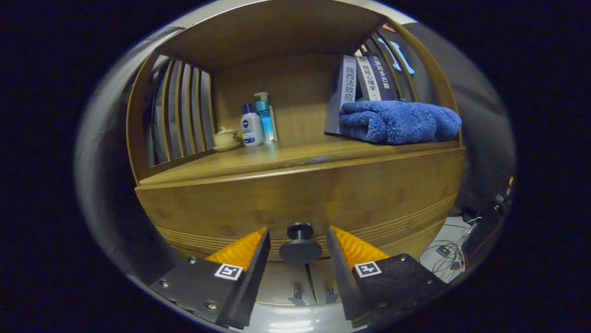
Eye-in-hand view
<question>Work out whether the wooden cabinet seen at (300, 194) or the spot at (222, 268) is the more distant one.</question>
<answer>Comparing how far the wooden cabinet seen at (300, 194) and the spot at (222, 268) are from the camera, the farther is the wooden cabinet seen at (300, 194).</answer>
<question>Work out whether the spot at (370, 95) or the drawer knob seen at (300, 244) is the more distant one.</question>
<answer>Comparing how far the spot at (370, 95) and the drawer knob seen at (300, 244) are from the camera, the farther is the spot at (370, 95).</answer>
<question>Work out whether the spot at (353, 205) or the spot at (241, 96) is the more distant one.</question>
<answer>Comparing how far the spot at (353, 205) and the spot at (241, 96) are from the camera, the farther is the spot at (241, 96).</answer>
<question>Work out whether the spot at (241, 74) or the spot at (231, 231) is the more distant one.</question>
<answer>Comparing how far the spot at (241, 74) and the spot at (231, 231) are from the camera, the farther is the spot at (241, 74).</answer>
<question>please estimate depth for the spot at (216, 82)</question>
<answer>The spot at (216, 82) is at a depth of 393 mm.</answer>
